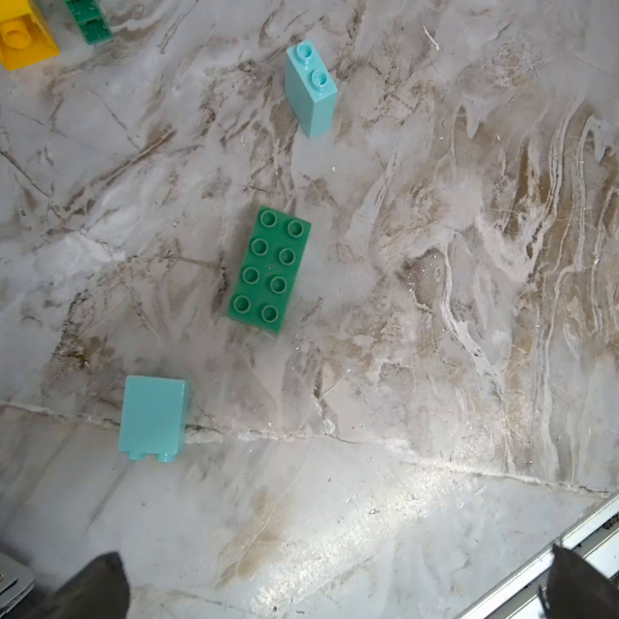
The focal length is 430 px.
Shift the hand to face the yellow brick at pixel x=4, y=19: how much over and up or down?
0.173 m left / 0.125 m up.
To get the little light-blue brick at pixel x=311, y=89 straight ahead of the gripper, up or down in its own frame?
Up.
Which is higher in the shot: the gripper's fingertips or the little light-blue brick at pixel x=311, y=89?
The little light-blue brick at pixel x=311, y=89.
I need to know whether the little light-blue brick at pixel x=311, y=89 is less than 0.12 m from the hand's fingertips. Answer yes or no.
No.
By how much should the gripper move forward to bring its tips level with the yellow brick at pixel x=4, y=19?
Approx. 0.206 m.
